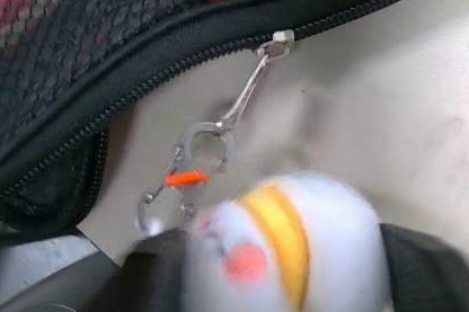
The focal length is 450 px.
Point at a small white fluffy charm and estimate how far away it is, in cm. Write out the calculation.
Pixel: (286, 272)
Edge pixels: (185, 286), (381, 311)
Apparent span = √((381 − 185)² + (311 − 286)²) = 198 px
Real span ≈ 4.0 cm
Distance = focal length × real span ÷ apparent span = 450 × 4.0 ÷ 198 = 9.1 cm
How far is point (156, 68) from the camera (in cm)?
11.0
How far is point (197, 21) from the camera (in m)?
0.108
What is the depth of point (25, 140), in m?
0.114
